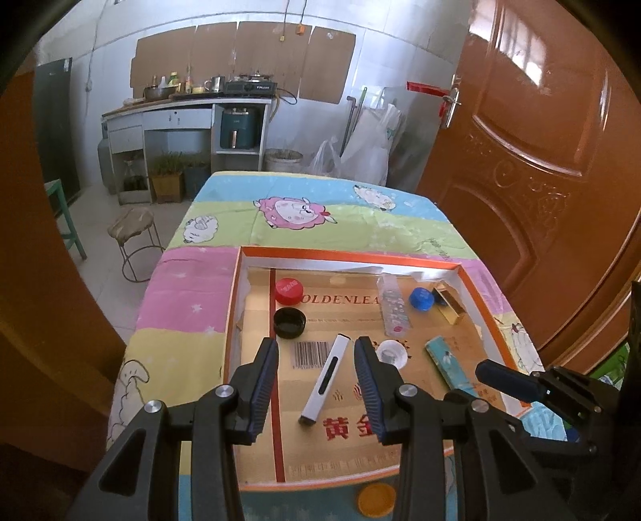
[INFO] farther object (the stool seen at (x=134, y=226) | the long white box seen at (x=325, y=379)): The stool.
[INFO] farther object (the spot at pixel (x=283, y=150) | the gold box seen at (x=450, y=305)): The spot at pixel (x=283, y=150).
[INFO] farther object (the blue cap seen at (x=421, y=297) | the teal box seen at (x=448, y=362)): The blue cap.
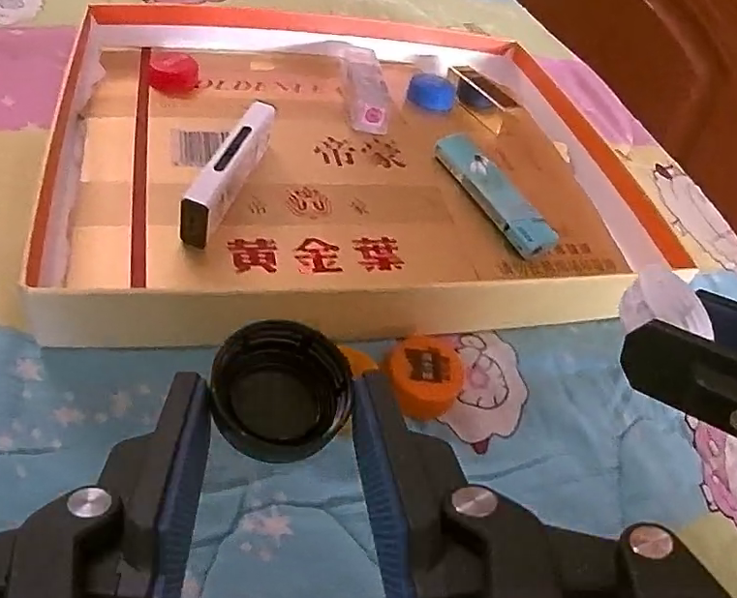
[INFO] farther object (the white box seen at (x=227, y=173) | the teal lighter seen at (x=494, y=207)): The teal lighter.
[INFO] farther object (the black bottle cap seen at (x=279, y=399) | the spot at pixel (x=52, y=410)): The spot at pixel (x=52, y=410).
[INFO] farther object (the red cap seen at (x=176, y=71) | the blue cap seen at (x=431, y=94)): The blue cap.
